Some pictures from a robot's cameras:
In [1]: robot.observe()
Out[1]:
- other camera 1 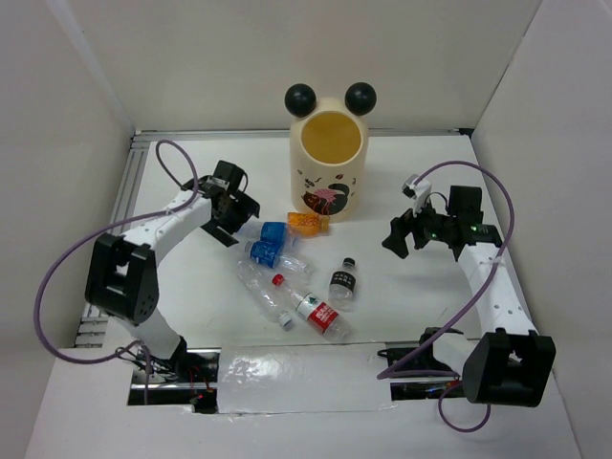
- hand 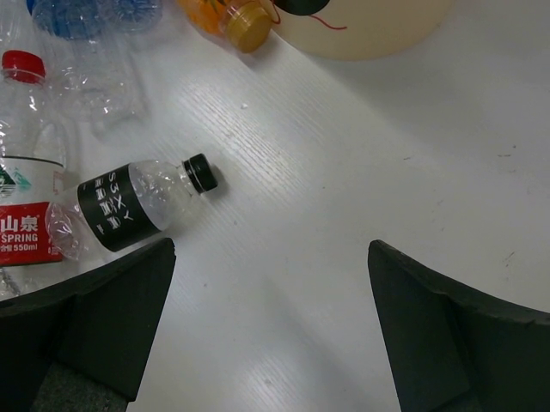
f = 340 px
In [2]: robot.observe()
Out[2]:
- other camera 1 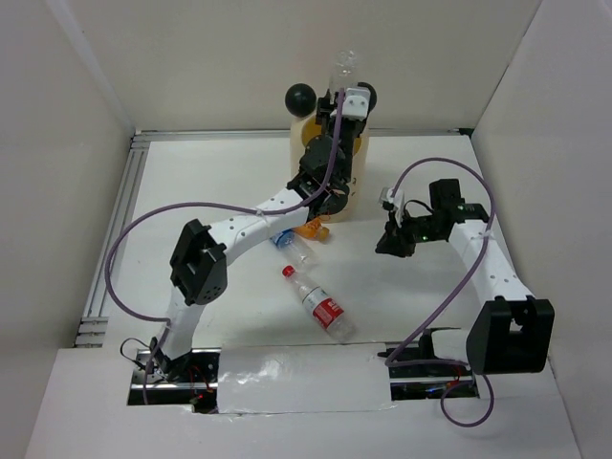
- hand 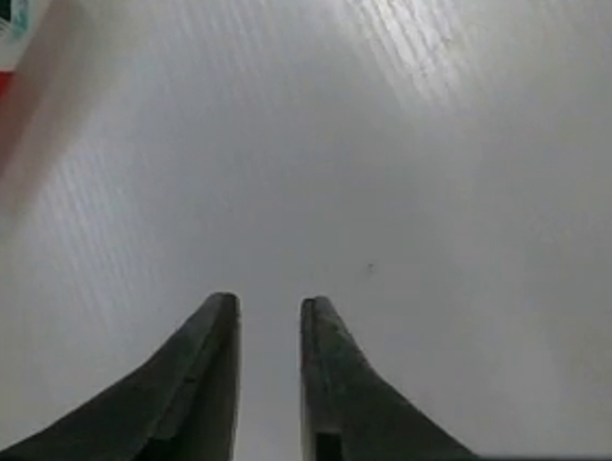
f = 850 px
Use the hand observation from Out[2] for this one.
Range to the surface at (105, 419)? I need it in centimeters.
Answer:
I'd estimate 9.1 cm.
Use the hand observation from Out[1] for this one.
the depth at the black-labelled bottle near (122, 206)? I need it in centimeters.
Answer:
Roughly 25.6 cm.
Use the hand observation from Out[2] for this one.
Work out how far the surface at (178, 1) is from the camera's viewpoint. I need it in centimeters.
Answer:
It's about 30.1 cm away.
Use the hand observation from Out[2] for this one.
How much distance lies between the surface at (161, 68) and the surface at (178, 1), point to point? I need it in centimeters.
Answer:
It's about 2.5 cm.
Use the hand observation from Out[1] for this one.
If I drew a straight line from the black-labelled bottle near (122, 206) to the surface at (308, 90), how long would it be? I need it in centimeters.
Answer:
Around 18.6 cm.
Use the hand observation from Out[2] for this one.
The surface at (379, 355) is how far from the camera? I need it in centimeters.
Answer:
Around 28.4 cm.
